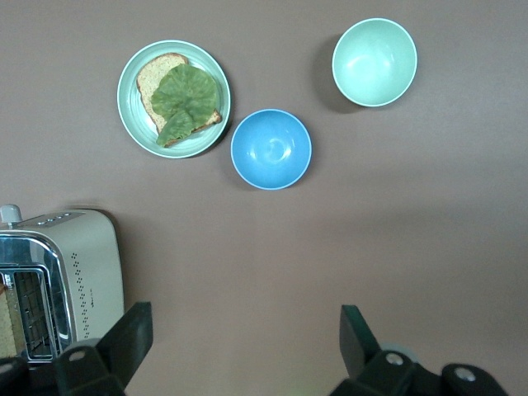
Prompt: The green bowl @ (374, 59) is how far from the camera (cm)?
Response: 55

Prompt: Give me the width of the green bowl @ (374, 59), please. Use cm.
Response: 13

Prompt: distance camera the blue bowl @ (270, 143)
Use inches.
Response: 23

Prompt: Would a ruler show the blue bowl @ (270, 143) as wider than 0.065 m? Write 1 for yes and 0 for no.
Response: 1

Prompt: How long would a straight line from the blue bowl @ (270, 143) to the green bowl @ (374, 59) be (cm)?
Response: 23

